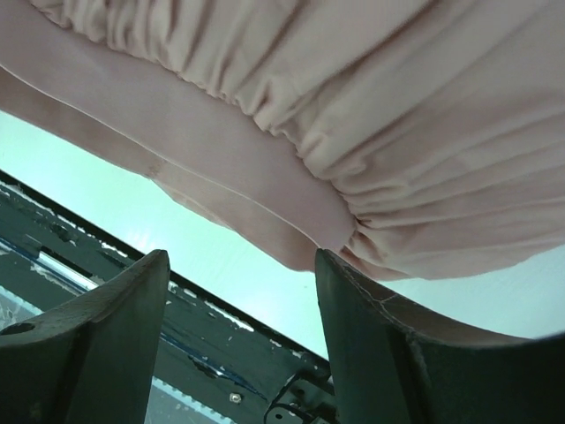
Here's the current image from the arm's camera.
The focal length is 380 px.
The left-right offset of the dusty pink garment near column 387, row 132 with respect to the end effector is 3.0 inches right.
The along-axis distance from the fingertips to the dusty pink garment works out to 2.9 inches.
